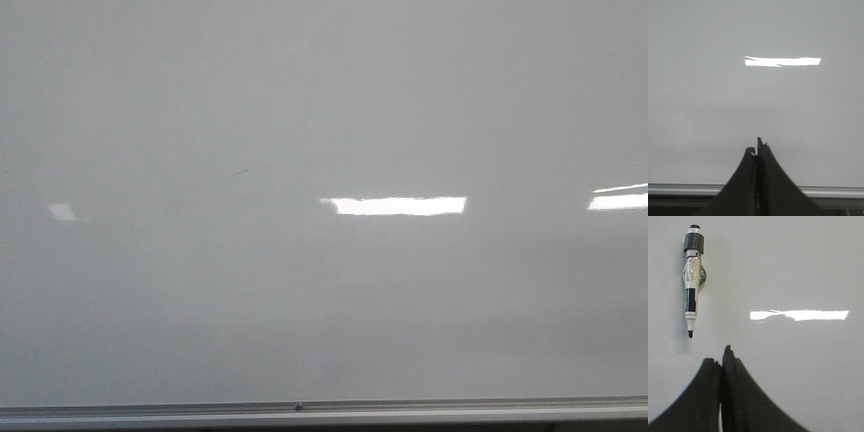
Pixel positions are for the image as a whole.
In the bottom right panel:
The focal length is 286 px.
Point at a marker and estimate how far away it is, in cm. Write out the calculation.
Pixel: (692, 282)
Edges: (694, 225), (694, 321)
Span in the image = 321 - 225 = 96 px
Actual span ~ 11.8 cm
Depth = focal length * actual span / span in the image = 286 * 11.8 / 96 = 35.2 cm
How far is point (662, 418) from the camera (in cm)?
7.5
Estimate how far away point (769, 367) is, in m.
0.357
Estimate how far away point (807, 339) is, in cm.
35.9
